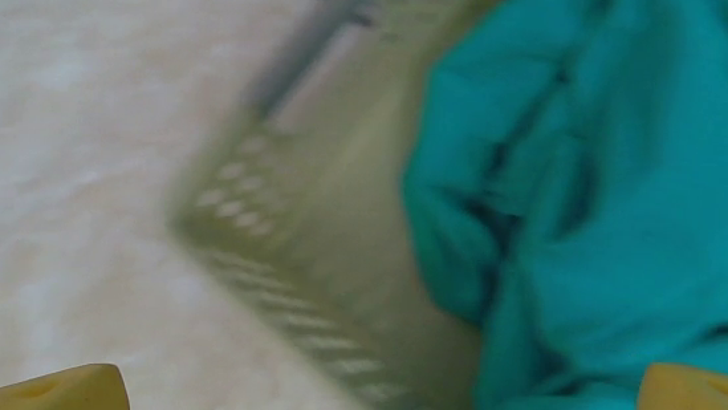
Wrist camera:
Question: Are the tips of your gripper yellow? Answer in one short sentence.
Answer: Yes, my gripper tips are yellow.

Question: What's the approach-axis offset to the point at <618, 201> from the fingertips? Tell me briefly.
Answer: Around 8.1 cm to go.

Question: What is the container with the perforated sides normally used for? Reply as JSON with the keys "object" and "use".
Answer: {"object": "basket", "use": "holding or carrying items"}

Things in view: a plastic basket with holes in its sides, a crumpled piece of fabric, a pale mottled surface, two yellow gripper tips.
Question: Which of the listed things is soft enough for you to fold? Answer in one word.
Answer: Fabric

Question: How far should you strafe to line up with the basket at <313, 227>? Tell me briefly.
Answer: From here, 3.6 cm to the left.

